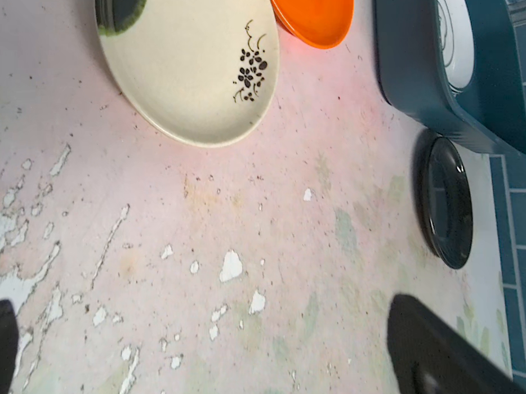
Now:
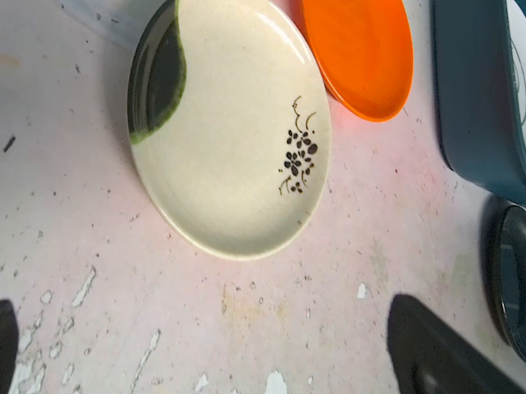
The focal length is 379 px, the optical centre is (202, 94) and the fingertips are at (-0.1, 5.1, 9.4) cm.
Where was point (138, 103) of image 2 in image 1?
[105, 6]
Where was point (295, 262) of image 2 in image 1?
[249, 163]
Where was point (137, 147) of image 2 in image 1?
[106, 44]
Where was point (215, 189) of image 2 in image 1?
[176, 90]
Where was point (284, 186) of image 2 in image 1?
[237, 95]
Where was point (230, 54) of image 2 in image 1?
out of view
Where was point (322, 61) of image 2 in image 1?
out of view
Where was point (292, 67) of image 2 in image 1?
out of view
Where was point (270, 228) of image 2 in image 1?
[225, 127]
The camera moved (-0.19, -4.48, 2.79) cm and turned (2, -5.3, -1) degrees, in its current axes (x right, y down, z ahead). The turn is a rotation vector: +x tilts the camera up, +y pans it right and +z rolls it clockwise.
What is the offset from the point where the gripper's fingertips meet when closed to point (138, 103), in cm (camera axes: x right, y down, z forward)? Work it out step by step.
Same point in image 1: (105, 6)
Lens distortion: small, but non-square pixels can throw off triangulation
Estimated depth ≈ 18.5 cm
Right of the camera = (x - centre x) · depth / focal length = (138 - 202) · 18.5 / 379 = -3.1 cm
Down from the camera = (y - centre y) · depth / focal length = (103 - 94) · 18.5 / 379 = 0.4 cm
Offset = (right, down, depth) - fingertips = (-3.1, 0.4, 18.5) - (-0.1, 5.1, 9.4) = (-3.0, -4.7, 9.1) cm
Between the fingers? no
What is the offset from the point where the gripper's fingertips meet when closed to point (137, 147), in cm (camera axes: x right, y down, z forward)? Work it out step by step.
Same point in image 1: (106, 44)
Lens distortion: small, but non-square pixels can throw off triangulation
Estimated depth ≈ 18.2 cm
Right of the camera = (x - centre x) · depth / focal length = (137 - 202) · 18.2 / 379 = -3.1 cm
Down from the camera = (y - centre y) · depth / focal length = (147 - 94) · 18.2 / 379 = 2.5 cm
Offset = (right, down, depth) - fingertips = (-3.1, 2.5, 18.2) - (-0.1, 5.1, 9.4) = (-3.0, -2.6, 8.8) cm
Between the fingers? no
